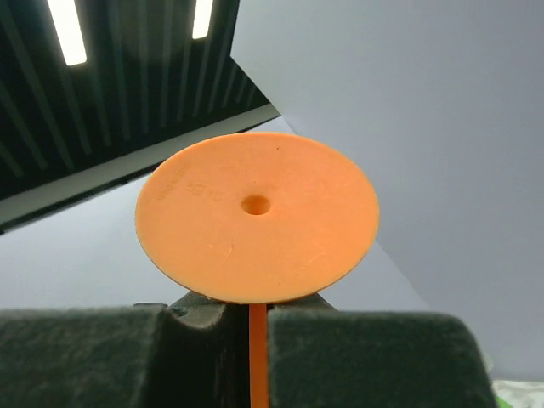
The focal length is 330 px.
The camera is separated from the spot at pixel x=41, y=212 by 236.1 centimeters.
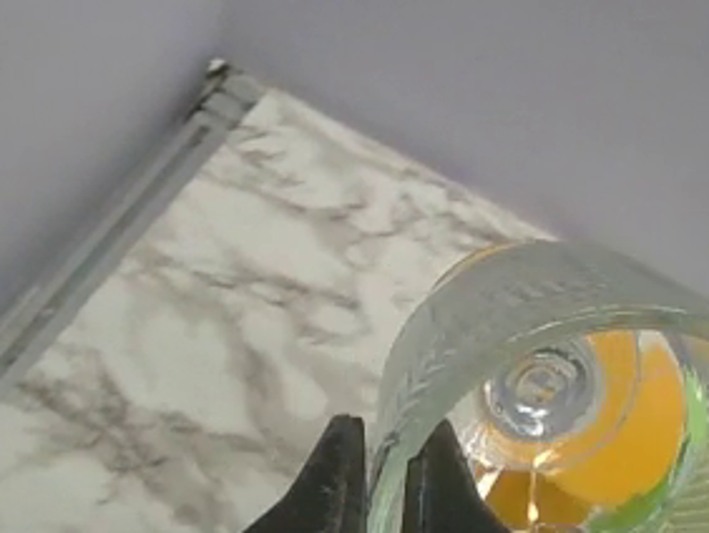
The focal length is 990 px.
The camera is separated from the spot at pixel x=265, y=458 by 67.0 centimeters.
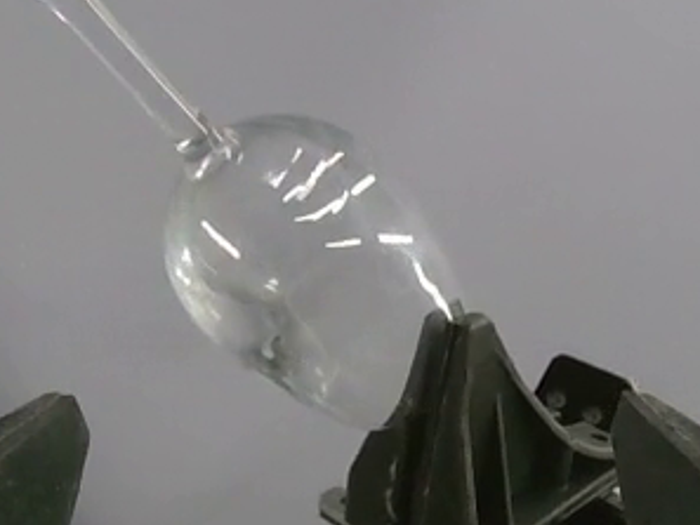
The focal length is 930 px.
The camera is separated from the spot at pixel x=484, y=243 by 67.7 centimeters.
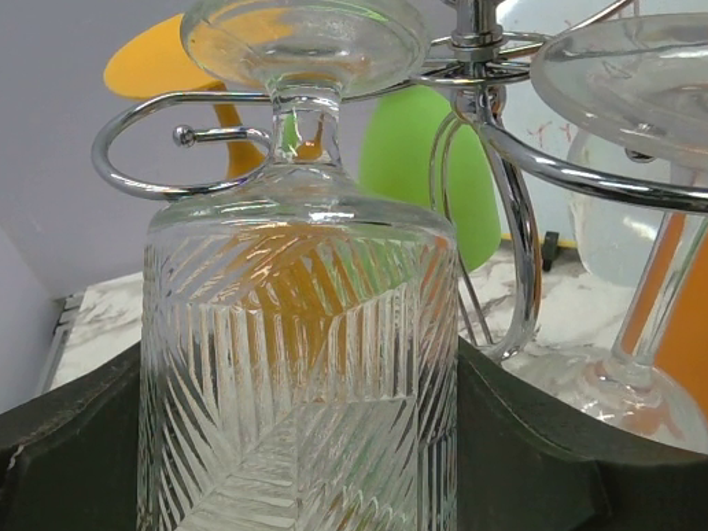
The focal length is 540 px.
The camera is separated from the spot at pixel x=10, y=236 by 67.7 centimeters.
